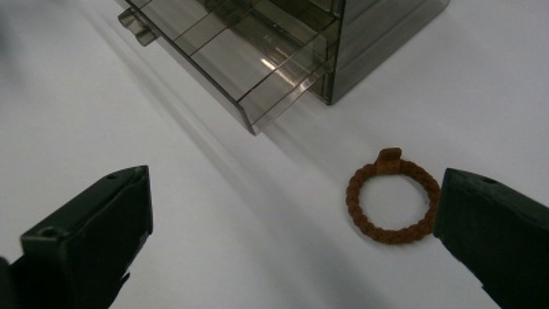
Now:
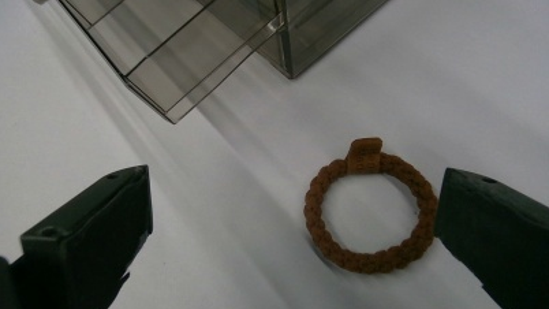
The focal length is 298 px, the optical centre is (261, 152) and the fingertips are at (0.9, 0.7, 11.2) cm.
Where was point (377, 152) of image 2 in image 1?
[398, 158]
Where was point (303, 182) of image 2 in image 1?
[342, 181]
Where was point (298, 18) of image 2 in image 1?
[342, 63]
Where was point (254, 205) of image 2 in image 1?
[307, 198]
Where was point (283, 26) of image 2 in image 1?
[332, 69]
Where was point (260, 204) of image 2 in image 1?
[312, 197]
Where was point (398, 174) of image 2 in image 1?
[413, 174]
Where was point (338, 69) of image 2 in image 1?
[364, 98]
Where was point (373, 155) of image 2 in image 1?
[395, 160]
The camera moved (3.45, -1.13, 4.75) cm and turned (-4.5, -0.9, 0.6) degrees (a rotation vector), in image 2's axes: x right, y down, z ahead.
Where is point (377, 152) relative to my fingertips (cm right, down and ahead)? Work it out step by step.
Same point in image 1: (398, 158)
Lens distortion: small
Without the rotation = (398, 158) rotated by (4.5, 0.9, -0.6) degrees = (404, 133)
Parallax in x = 404 - 377 = 27 px
Pixels from centre = 404 - 261 = 143 px
Depth = (focal length * move right - pixels from centre * move ahead) / parallax = (298 * 3.45 - 143 * 4.75) / 27 = (1028.1 - 679.25) / 27 = 348.85 / 27 = 12.9 cm
Right of the camera = (x - centre x) * depth / focal length = (377 - 261) * 12.9 / 298 = 5.0 cm
Down from the camera = (y - centre y) * depth / focal length = (152 - 152) * 12.9 / 298 = 0.0 cm
Offset = (right, down, depth) - fingertips = (5.0, 0.0, 12.9) - (0.9, 0.7, 11.2) = (4.1, -0.7, 1.7) cm
Is that point where the fingertips would close? no
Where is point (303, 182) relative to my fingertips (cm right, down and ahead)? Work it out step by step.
Same point in image 1: (342, 181)
Lens distortion: small
Without the rotation = (342, 181) rotated by (4.5, 0.9, -0.6) degrees = (347, 157)
Parallax in x = 347 - 303 = 44 px
Pixels from centre = 347 - 261 = 86 px
Depth = (focal length * move right - pixels from centre * move ahead) / parallax = (298 * 3.45 - 86 * 4.75) / 44 = (1028.1 - 408.5) / 44 = 619.6 / 44 = 14.1 cm
Right of the camera = (x - centre x) * depth / focal length = (303 - 261) * 14.1 / 298 = 2.0 cm
Down from the camera = (y - centre y) * depth / focal length = (182 - 152) * 14.1 / 298 = 1.4 cm
Offset = (right, down, depth) - fingertips = (2.0, 1.4, 14.1) - (0.9, 0.7, 11.2) = (1.1, 0.7, 2.9) cm
Is that point where the fingertips would close? no
